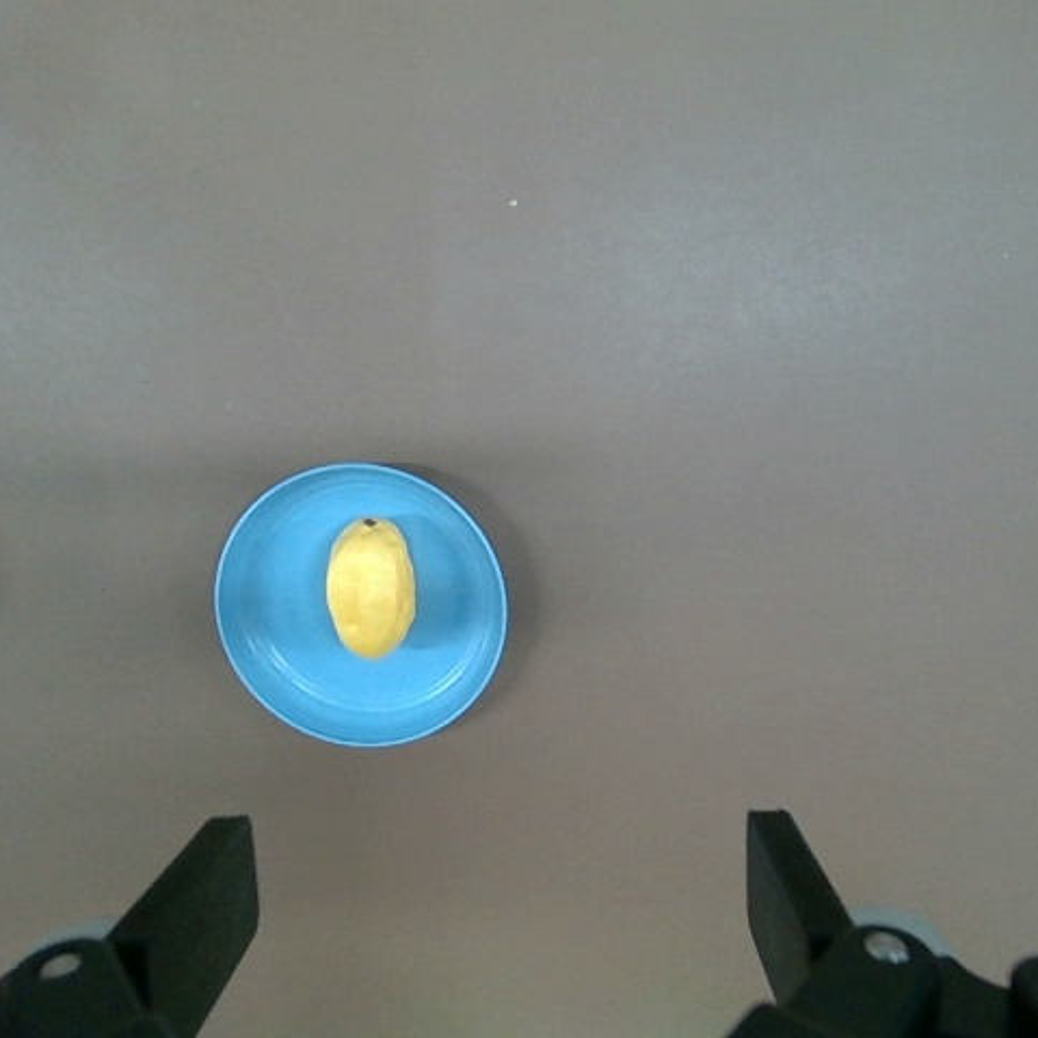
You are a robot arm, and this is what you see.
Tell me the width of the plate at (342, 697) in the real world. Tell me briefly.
The real-world width of the plate at (342, 697) is close to 19.7 centimetres.
